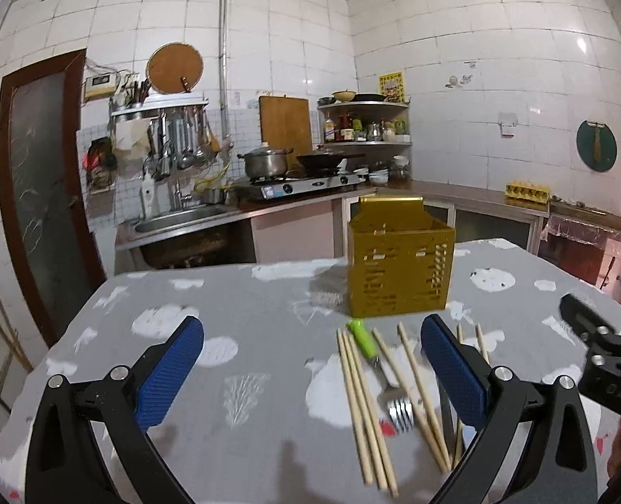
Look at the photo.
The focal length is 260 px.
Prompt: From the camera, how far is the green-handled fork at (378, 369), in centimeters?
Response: 27.5

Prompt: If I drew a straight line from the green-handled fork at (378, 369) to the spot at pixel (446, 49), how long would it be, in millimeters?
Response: 2212

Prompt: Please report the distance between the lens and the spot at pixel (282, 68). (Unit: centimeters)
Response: 162.4

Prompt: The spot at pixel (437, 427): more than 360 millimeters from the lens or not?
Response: nope

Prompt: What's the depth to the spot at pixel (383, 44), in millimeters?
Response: 1746

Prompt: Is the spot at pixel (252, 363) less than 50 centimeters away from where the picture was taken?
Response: yep

